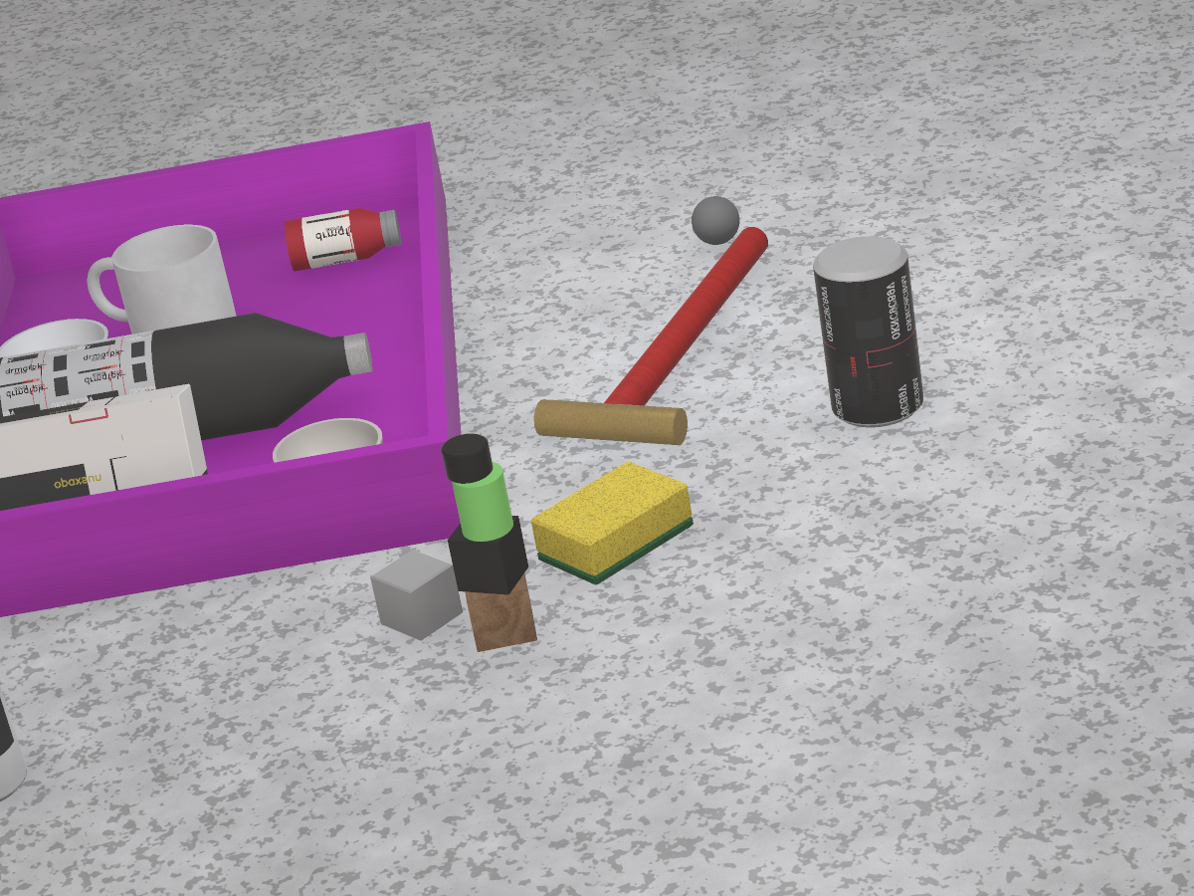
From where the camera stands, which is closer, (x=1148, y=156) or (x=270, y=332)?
(x=270, y=332)

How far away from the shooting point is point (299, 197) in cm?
235.1

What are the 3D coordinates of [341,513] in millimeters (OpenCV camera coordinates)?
(-175, 45, 1833)

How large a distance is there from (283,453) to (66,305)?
0.434 m

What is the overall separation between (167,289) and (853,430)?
588 mm

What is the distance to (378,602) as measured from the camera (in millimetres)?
1751

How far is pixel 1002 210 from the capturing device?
2173 millimetres

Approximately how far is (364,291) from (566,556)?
1.718 ft

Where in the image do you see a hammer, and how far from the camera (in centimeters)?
(655,364), 197.9 centimeters

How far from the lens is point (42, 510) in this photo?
5.964ft

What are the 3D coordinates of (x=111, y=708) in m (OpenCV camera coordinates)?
(-0.313, 0.168, 1.725)

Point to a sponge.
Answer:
[612, 522]

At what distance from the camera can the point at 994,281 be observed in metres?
2.063

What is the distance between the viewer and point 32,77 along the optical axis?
284.7 cm

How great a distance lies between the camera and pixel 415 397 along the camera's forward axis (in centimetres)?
203.8

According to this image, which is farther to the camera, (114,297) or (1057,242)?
(114,297)

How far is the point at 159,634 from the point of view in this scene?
5.895 ft

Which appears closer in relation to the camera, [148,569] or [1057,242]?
[148,569]

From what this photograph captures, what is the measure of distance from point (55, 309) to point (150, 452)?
477 millimetres
